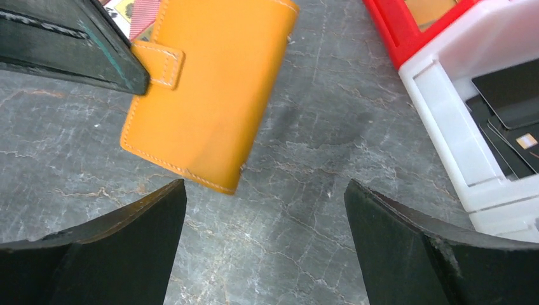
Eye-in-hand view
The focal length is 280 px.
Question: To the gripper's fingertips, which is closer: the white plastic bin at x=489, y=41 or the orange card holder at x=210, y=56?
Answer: orange card holder

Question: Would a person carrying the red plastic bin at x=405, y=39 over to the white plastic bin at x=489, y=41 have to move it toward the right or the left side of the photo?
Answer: right

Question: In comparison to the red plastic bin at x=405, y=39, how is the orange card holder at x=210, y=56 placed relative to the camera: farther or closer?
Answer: closer

